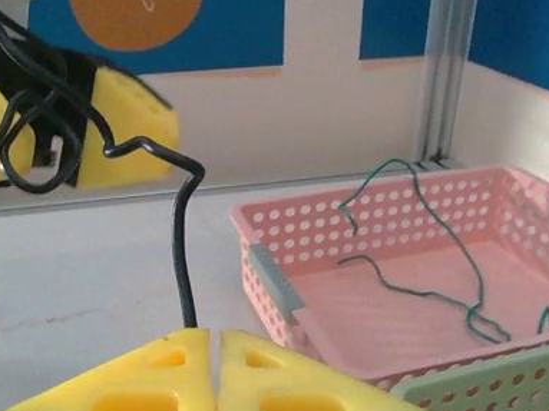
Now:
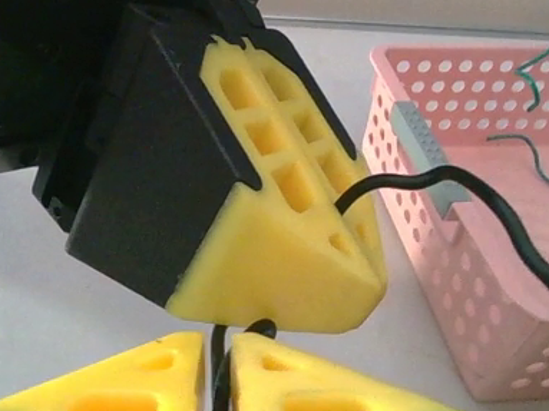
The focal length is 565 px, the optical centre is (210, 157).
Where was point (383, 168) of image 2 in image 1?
[258, 298]
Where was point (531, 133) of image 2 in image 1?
[368, 253]
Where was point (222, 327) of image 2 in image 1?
moved
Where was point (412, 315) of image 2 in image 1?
out of view
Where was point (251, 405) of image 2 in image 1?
on the gripper
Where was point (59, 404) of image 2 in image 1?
on the gripper
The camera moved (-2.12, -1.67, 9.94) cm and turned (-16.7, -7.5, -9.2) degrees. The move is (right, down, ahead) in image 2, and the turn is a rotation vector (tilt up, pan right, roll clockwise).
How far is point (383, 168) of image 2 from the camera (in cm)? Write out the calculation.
Match in image 1: (258, 298)
Lens distortion: small
Corrected for the turn = (258, 298) rotated by (16.7, 7.5, 9.2) degrees = (321, 144)
Shift in x = 321 - 383 = -62 px
Pixels from centre = 321 - 210 = 111 px
Depth = (focal length × move right - pixels from centre × move ahead) / shift = (565 × (-2.12) - 111 × 9.94) / (-62) = (-1197.8 - 1103.34) / (-62) = -2301.14 / (-62) = 37.1 cm
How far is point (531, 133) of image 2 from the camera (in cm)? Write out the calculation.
Match in image 1: (368, 253)
Lens distortion: small
Corrected for the turn = (368, 253) rotated by (16.7, 7.5, 9.2) degrees = (444, 119)
Shift in x = 444 - 531 = -87 px
Pixels from centre = 444 - 210 = 234 px
Depth = (focal length × move right - pixels from centre × move ahead) / shift = (565 × (-2.12) - 234 × 9.94) / (-87) = (-1197.8 - 2325.96) / (-87) = -3523.76 / (-87) = 40.5 cm
